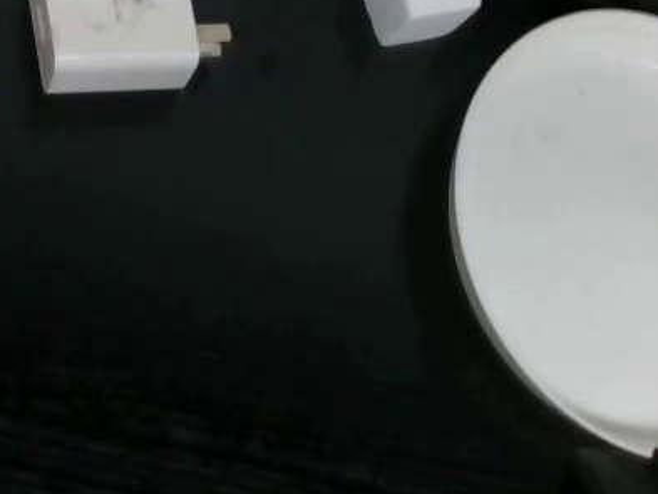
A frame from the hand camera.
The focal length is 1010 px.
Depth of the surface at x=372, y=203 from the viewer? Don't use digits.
Four hundred five millimetres.
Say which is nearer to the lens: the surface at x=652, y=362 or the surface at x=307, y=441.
The surface at x=307, y=441.
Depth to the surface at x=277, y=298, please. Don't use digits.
Three hundred seventy-six millimetres.
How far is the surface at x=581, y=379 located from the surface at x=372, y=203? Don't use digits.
One hundred nine millimetres.
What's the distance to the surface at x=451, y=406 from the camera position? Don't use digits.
Three hundred ninety millimetres.
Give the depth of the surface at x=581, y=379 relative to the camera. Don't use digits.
Four hundred thirteen millimetres.
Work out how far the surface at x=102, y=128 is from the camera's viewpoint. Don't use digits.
Three hundred sixty-nine millimetres.
